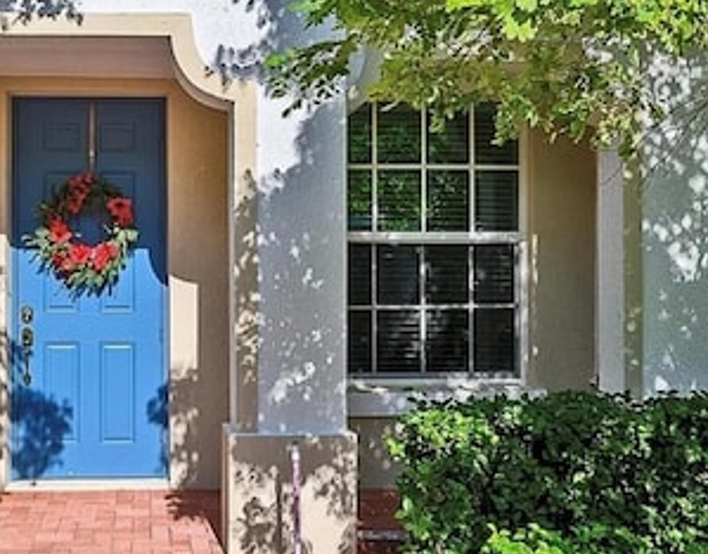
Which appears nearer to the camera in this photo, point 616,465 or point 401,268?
point 616,465

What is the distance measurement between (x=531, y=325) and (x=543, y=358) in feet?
0.83

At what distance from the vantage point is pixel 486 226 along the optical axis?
6.59 meters

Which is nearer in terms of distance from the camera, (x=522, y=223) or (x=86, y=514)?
(x=86, y=514)

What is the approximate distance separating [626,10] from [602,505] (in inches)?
110

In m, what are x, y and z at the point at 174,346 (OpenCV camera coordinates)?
(-1.27, 0.49, 6.12)

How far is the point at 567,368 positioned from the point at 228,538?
9.70 ft

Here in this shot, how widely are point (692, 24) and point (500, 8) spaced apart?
0.60 m

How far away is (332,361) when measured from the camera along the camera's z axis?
4.90 m

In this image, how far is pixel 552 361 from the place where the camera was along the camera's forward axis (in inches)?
262

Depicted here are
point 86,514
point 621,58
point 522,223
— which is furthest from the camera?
point 522,223

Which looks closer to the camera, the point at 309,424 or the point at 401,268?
the point at 309,424

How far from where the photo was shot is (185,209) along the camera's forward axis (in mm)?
6109

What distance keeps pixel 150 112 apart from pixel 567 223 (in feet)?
10.1

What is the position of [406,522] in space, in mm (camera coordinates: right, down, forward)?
(251, 1276, 4766)

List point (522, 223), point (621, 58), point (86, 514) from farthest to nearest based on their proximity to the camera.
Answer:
1. point (522, 223)
2. point (86, 514)
3. point (621, 58)

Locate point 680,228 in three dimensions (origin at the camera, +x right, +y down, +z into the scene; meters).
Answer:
(1.89, -0.30, 5.54)

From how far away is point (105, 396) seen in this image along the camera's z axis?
238 inches

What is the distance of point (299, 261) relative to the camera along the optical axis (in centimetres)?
484

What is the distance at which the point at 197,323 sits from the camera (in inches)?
242

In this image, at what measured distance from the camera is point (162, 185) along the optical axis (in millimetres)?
6113

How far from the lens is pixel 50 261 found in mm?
5886

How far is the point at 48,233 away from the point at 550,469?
3.52m
